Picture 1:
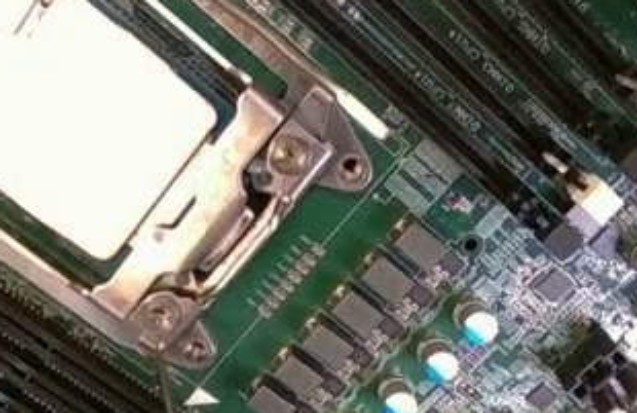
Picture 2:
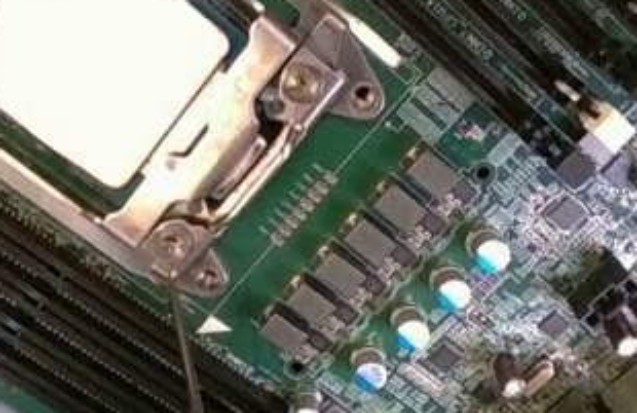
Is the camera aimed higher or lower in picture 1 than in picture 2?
Higher
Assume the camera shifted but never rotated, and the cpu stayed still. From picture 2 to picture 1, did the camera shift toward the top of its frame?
Yes
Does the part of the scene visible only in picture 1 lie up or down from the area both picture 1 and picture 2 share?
Up
